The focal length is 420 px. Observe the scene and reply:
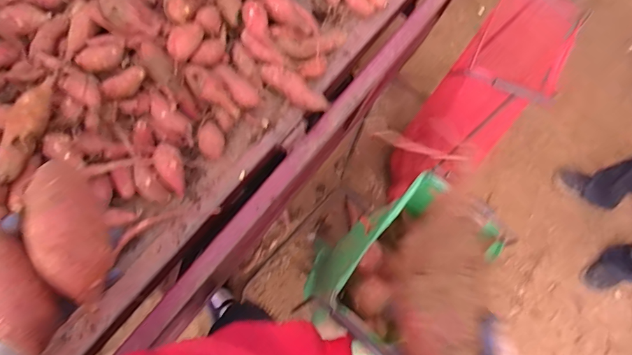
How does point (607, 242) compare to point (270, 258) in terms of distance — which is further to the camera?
point (607, 242)

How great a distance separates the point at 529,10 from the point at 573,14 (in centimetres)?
11.1

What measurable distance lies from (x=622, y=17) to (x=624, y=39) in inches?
5.45

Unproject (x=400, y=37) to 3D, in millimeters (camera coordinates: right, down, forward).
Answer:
(194, -320, 953)

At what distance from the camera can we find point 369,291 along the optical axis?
86.2cm

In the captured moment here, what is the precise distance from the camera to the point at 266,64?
0.809 meters

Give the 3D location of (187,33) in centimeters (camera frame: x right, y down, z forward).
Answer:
(-23.2, -25.9, 75.0)

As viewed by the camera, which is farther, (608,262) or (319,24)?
(608,262)

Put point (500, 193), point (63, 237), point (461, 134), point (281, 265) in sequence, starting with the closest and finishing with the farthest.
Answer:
1. point (63, 237)
2. point (461, 134)
3. point (281, 265)
4. point (500, 193)

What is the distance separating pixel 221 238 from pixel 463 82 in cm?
62.5

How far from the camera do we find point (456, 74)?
0.944 m

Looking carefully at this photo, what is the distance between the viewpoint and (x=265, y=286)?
1355 millimetres

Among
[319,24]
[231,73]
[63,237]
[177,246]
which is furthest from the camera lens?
[319,24]

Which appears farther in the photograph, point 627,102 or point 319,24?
point 627,102

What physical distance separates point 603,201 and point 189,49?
1632 mm

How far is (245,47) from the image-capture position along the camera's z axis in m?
0.809

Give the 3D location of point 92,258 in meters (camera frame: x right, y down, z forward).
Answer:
(-0.217, 0.079, 0.407)

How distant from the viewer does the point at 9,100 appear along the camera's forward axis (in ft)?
2.262

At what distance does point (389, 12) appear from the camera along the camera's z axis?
0.950 metres

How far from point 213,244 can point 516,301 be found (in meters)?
1.177

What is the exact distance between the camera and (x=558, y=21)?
1.024m

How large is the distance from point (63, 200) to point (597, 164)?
1.891 m

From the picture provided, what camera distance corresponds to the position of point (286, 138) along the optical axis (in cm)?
82.5
